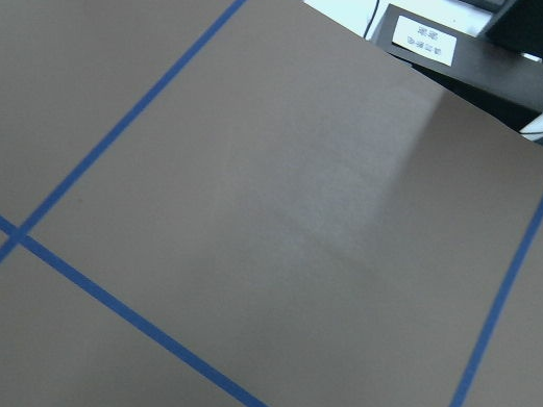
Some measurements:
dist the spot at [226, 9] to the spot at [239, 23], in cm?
2 centimeters
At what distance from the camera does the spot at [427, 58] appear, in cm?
62 centimeters
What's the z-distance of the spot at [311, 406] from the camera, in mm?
406 millimeters
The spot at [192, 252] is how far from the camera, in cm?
44 centimeters
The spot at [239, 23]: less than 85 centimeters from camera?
yes
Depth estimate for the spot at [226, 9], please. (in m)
0.55 meters
